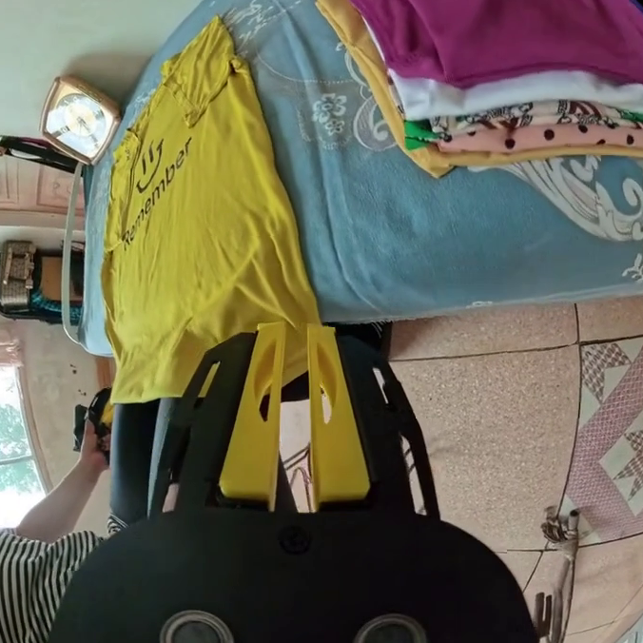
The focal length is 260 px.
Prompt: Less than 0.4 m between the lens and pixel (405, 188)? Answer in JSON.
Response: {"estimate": true}

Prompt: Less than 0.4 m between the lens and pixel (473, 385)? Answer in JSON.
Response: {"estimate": false}

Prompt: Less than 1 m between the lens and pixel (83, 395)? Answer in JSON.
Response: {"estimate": false}

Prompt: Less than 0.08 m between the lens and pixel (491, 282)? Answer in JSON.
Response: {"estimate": false}

